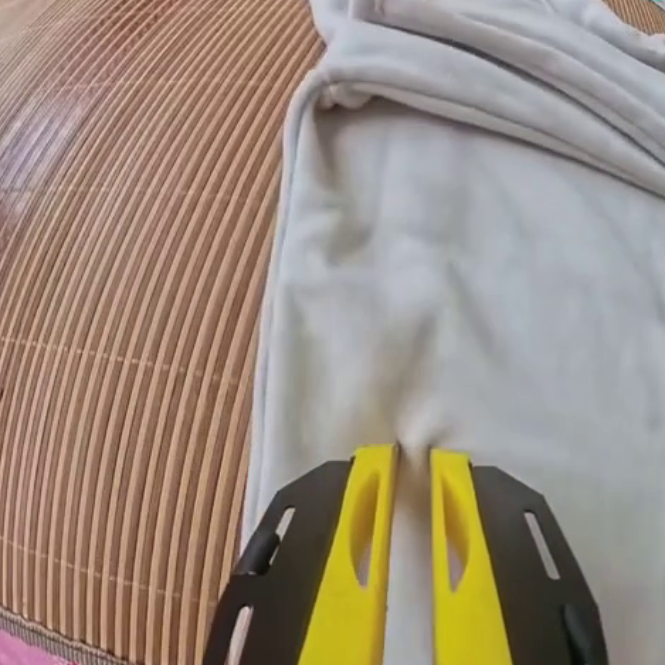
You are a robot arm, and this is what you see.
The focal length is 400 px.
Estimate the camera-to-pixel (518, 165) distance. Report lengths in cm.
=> Pixel (518, 165) sits 20.9 cm from the camera.
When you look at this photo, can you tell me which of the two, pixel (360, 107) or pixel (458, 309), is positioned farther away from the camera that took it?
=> Of pixel (360, 107) and pixel (458, 309), the more distant from the viewpoint is pixel (360, 107).
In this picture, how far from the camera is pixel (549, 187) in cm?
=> Pixel (549, 187) sits 20.8 cm from the camera.
